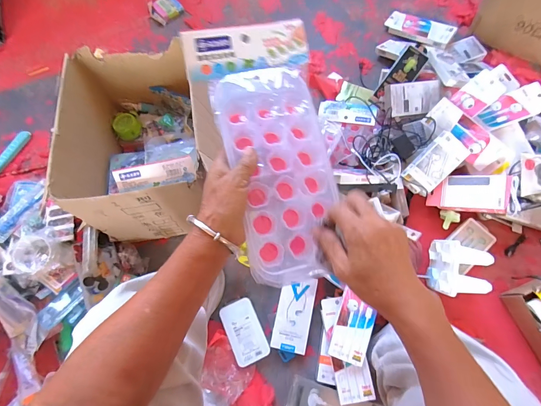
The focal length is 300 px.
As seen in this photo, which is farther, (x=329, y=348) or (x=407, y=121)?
(x=407, y=121)

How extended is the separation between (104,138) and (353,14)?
2.935 feet

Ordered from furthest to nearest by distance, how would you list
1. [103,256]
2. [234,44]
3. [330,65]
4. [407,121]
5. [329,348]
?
[330,65]
[407,121]
[103,256]
[329,348]
[234,44]

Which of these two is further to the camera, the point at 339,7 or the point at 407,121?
the point at 339,7

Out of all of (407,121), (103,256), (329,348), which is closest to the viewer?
(329,348)

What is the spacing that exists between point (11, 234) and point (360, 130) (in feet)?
3.00

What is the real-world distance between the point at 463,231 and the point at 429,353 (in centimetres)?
62.9

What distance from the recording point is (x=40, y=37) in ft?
3.49

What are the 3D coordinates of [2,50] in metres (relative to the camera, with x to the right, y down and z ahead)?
(-0.935, -0.531, 1.057)

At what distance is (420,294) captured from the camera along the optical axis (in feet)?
0.90

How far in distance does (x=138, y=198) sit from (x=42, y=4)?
1064mm

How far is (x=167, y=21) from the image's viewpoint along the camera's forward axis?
1085mm

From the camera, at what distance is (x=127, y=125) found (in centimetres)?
83.5

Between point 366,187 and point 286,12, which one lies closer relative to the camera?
point 366,187

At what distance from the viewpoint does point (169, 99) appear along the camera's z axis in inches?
32.66

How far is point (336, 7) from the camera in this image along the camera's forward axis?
105.2 cm

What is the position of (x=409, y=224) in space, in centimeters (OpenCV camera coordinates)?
(37.1, 5.9, 81.0)

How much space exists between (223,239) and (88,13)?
1242mm

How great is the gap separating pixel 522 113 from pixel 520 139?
63mm

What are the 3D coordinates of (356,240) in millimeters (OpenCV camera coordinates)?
(78, 34, 274)

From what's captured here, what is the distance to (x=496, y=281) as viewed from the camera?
0.74m

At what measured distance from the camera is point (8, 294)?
2.246ft

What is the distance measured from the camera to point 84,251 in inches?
27.79
